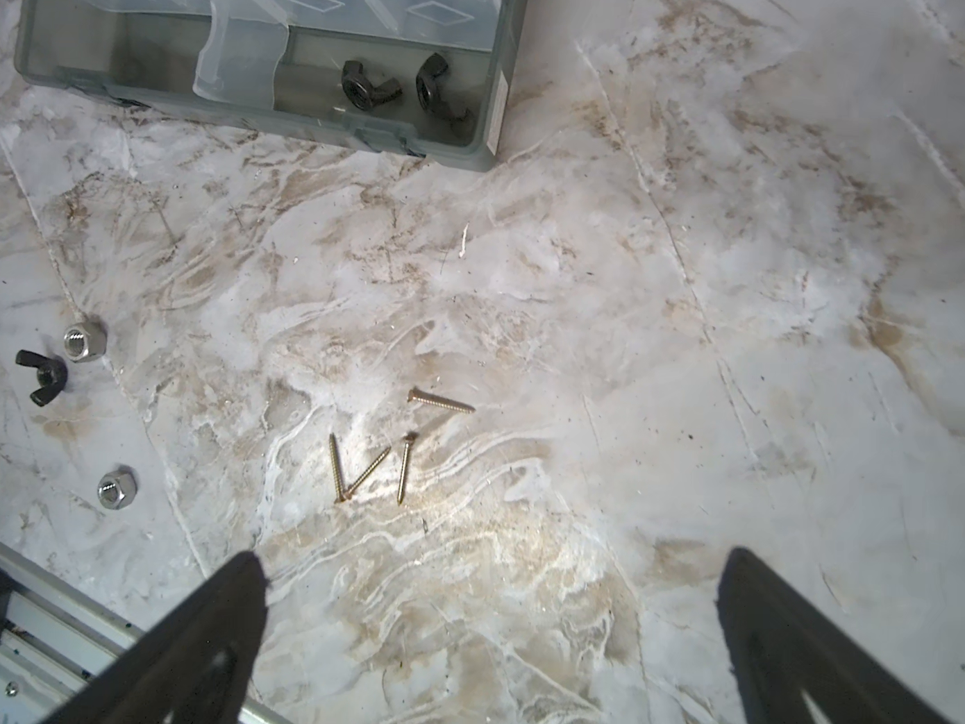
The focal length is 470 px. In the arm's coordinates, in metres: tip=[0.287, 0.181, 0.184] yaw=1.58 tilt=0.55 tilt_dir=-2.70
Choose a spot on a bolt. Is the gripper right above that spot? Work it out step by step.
Bolt: pixel (417, 394)
Spot straight below the gripper: (566, 414)
Error right in the picture ≈ -0.088 m
Error up in the picture ≈ 0.008 m
Picture right, in the arm's axes = (cos(yaw), sin(yaw)) = (cos(1.58), sin(1.58)) = (-0.009, 1.000)
Picture up, in the arm's axes = (-sin(yaw), cos(yaw)) = (-1.000, -0.009)
Move = error right × picture right + error up × picture up = -0.088 × (-0.009, 1.000) + 0.008 × (-1.000, -0.009) = (-0.007, -0.088) m
Target = tip + move = (0.287, 0.181) + (-0.007, -0.088) = (0.280, 0.093) m
Length of the move = √((-0.007)² + (-0.088)²) = 0.088 m
Lined up (within 0.02 m)? 0.088 ≥ 0.02, so no
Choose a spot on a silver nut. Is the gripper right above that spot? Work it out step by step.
Silver nut: pixel (84, 339)
Spot straight below the gripper: (566, 414)
Error right in the picture ≈ -0.325 m
Error up in the picture ≈ 0.038 m
Picture right, in the arm's axes = (cos(yaw), sin(yaw)) = (cos(1.58), sin(1.58)) = (-0.009, 1.000)
Picture up, in the arm's axes = (-sin(yaw), cos(yaw)) = (-1.000, -0.009)
Move = error right × picture right + error up × picture up = -0.325 × (-0.009, 1.000) + 0.038 × (-1.000, -0.009) = (-0.035, -0.325) m
Target = tip + move = (0.287, 0.181) + (-0.035, -0.325) = (0.252, -0.144) m
Length of the move = √((-0.035)² + (-0.325)²) = 0.327 m
Lined up (within 0.02 m)? 0.327 ≥ 0.02, so no
